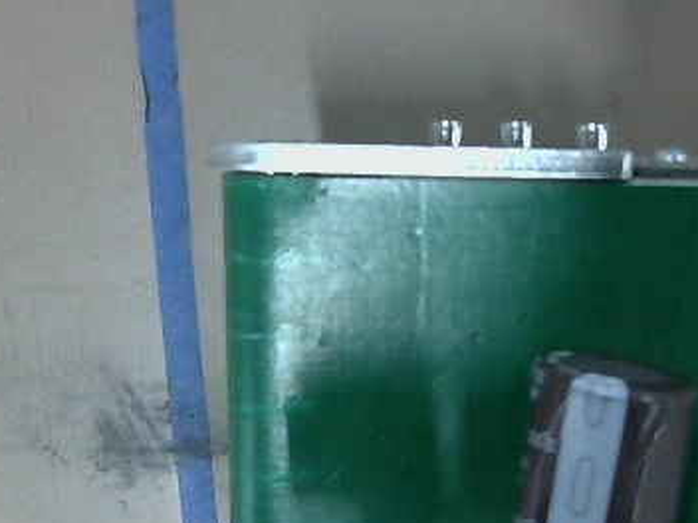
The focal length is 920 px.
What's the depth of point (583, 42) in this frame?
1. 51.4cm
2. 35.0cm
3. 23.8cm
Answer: 3. 23.8cm
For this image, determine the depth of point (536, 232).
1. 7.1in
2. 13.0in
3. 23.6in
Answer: 1. 7.1in
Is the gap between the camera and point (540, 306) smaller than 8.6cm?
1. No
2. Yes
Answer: 1. No
